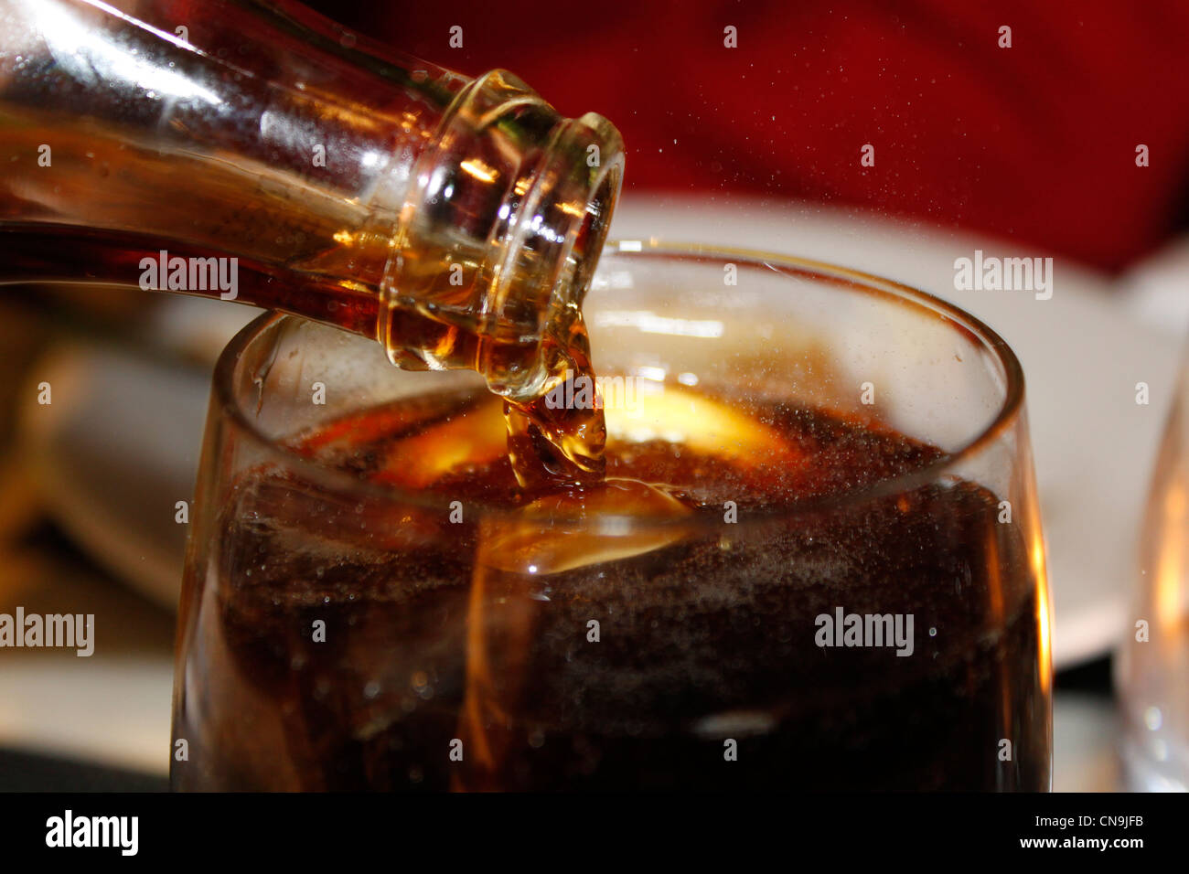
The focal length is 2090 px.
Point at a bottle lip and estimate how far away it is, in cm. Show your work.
Pixel: (503, 226)
Opposite edges: (467, 367), (534, 93)
Size in pixels = sqrt((534 - 467)^2 + (367 - 93)^2) = 282 px
Real size: about 2.6 cm
Distance from the camera = focal length * real size / size in pixels = 2090 * 2.6 / 282 = 19.3 cm
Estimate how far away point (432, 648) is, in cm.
17.2
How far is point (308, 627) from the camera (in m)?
0.177
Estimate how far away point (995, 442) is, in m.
0.186
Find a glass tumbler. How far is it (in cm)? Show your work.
Pixel: (629, 568)
Opposite edges: (183, 591), (1039, 526)
Size in pixels = sqrt((1039 - 183)^2 + (591 - 526)^2) = 858 px
Real size: about 7.4 cm
Distance from the camera = focal length * real size / size in pixels = 2090 * 7.4 / 858 = 18.0 cm
